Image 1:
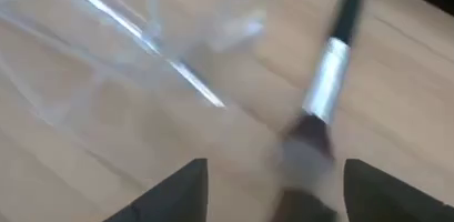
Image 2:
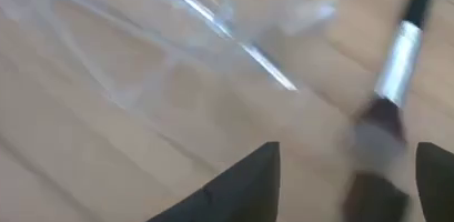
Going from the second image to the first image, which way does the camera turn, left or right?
right
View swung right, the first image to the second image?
no
